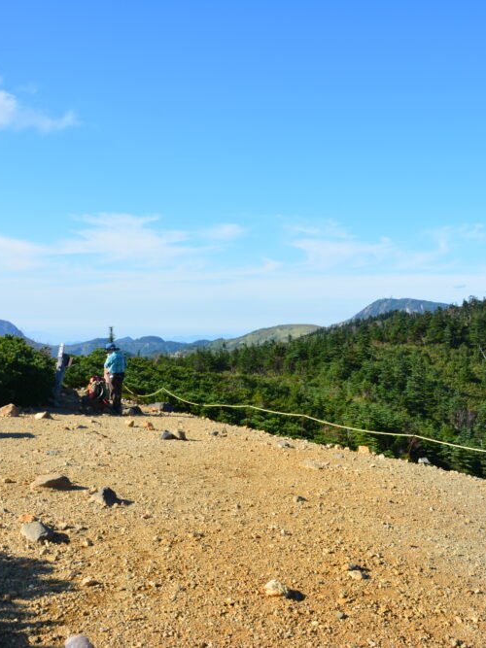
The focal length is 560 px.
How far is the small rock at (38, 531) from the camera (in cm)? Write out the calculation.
Endpoints: (20, 531), (52, 531)
True size: about 33.6 cm
Size in pixels = 52 - 20 = 32 px
Depth = focal length * true size / size in pixels = 560 * 33.6 / 32 = 588.0 cm
